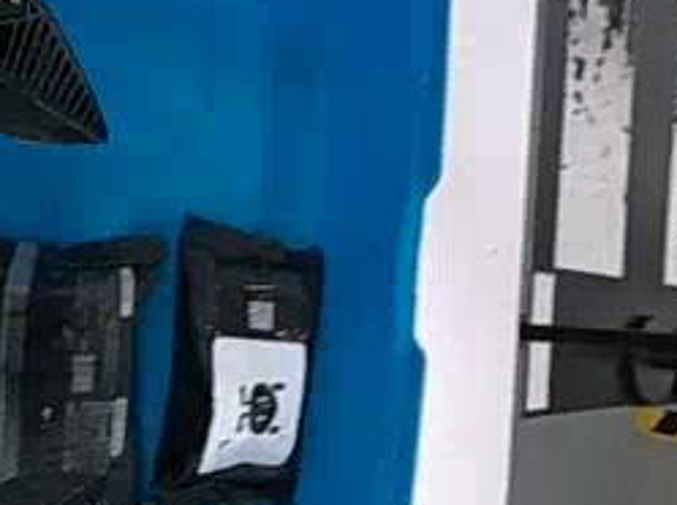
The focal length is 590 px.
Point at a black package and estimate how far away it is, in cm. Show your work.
Pixel: (251, 283)
Opposite edges: (175, 366), (308, 382)
Size in the image = sqrt((308 - 175)**2 + (382 - 366)**2) = 134 px
True size ~ 6.7 cm
Depth = focal length * true size / size in the image = 590 * 6.7 / 134 = 29.5 cm
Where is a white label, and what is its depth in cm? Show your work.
Pixel: (259, 367)
Opposite edges: (248, 462), (261, 341)
Size in the image = sqrt((261 - 248)**2 + (462 - 341)**2) = 122 px
True size ~ 6.1 cm
Depth = focal length * true size / size in the image = 590 * 6.1 / 122 = 29.5 cm
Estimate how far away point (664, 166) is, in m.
2.21
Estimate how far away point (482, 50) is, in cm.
42.6
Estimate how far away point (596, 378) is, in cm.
199.2
